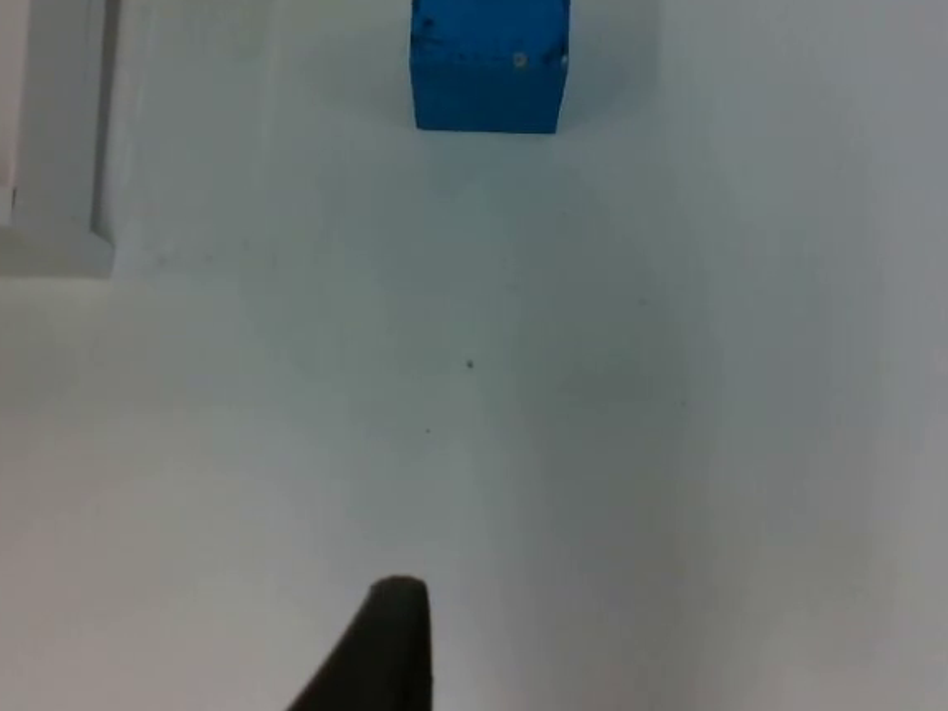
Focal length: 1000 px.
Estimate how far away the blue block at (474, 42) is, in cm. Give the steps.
Actual size: about 4.9 cm
Edge pixels: (411, 42), (567, 42)
Size in the image = 567 - 411 = 156 px
Distance = focal length * actual size / size in the image = 1000 * 4.9 / 156 = 31.4 cm
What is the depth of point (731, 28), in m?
0.376
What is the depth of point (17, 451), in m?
0.341
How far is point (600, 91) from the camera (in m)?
0.371
